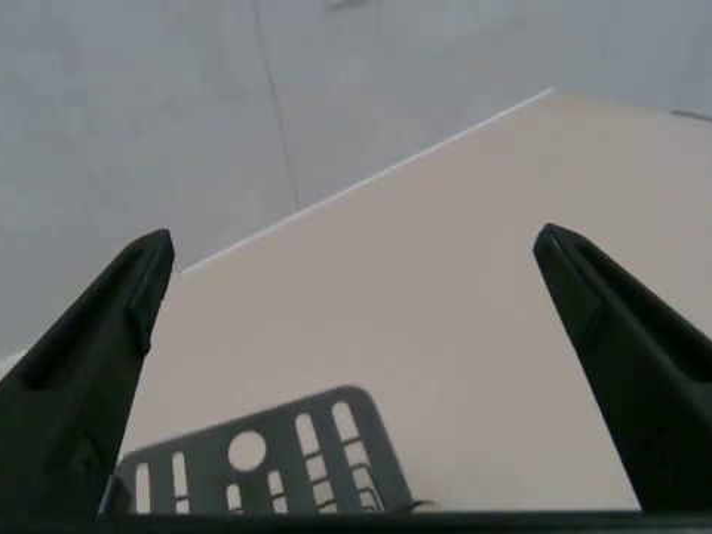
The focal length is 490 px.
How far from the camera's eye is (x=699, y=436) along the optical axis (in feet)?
0.252

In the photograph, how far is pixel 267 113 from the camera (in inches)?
20.50

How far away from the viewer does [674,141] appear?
0.649 meters

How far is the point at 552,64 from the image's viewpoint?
0.794 meters

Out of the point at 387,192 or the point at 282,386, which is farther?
the point at 387,192

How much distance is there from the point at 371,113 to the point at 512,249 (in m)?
0.244

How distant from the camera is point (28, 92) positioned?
372mm

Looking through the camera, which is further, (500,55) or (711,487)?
(500,55)

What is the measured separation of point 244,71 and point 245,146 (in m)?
0.075

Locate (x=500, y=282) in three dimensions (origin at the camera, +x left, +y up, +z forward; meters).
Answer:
(-0.138, -0.015, 0.478)

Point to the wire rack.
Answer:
[281, 460]

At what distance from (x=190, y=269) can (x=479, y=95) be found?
47.5cm

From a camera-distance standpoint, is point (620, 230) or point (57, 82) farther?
point (620, 230)

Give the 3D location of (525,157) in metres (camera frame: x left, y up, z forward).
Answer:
(-0.219, 0.141, 0.649)

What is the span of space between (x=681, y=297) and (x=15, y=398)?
510mm

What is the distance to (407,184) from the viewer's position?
0.627m

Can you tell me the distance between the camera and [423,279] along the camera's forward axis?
49.2 cm

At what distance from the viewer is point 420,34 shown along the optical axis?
0.601 m
